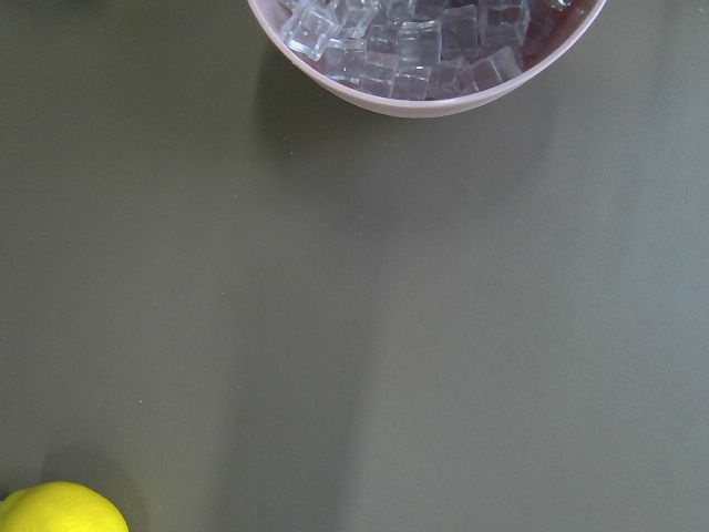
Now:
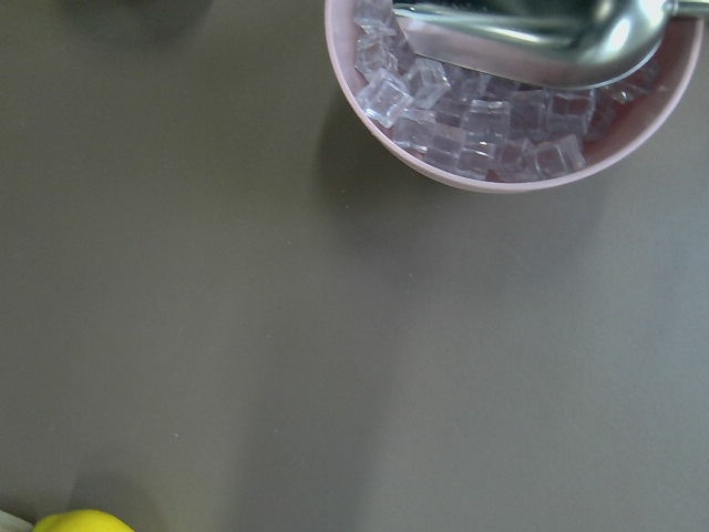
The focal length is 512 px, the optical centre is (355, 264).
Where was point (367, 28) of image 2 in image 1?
out of view
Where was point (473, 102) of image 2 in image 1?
[404, 25]
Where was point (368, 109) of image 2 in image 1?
[293, 42]
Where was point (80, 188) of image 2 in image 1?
[16, 162]
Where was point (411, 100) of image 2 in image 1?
[337, 28]
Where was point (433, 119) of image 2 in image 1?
[364, 47]
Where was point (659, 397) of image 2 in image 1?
[623, 315]
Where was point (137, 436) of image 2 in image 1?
[102, 406]
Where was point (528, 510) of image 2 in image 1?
[500, 440]
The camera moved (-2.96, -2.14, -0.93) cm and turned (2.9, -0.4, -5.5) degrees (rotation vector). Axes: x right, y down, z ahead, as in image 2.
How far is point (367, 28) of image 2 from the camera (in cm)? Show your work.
In image 1: out of view, so can't triangulate
Depth ~ 32.1 cm
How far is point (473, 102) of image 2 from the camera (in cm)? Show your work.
In image 1: (404, 25)
Lens distortion: small
Without the rotation = (404, 25) rotated by (-2.9, 0.4, 5.5) degrees = (427, 61)
Disparity in x = 427 - 473 = -46 px
Pixels from centre = 427 - 355 = 72 px
Depth = (focal length * move right - pixels from centre * move ahead) / disparity = (512 * (-2.96) - 72 * (-0.93)) / (-46) = (-1515.52 - (-66.96)) / (-46) = -1448.56 / (-46) = 31.5 cm
